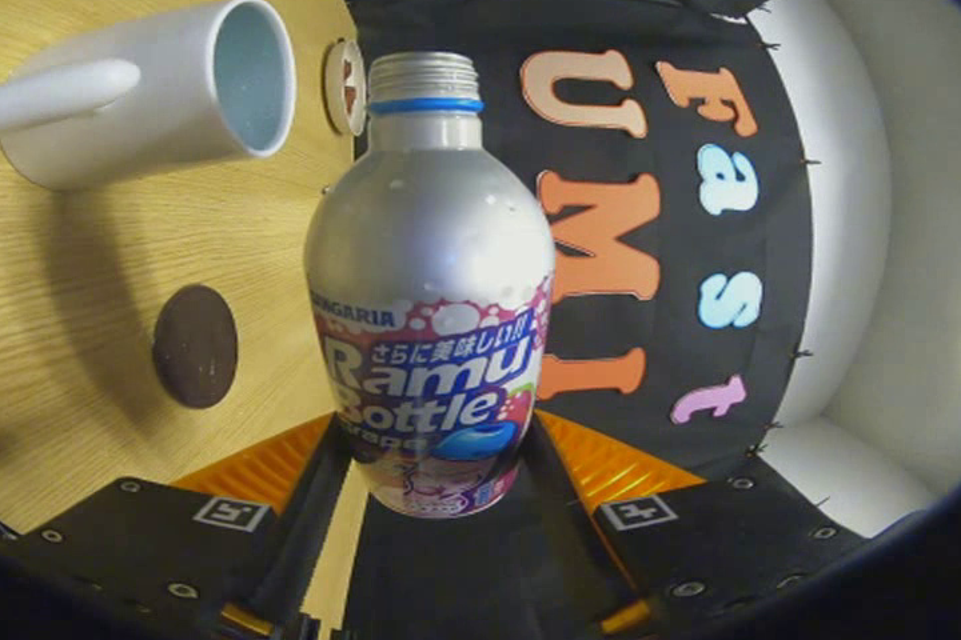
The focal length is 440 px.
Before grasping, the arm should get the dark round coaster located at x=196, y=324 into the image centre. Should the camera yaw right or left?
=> Left
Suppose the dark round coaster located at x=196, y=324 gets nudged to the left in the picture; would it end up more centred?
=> No
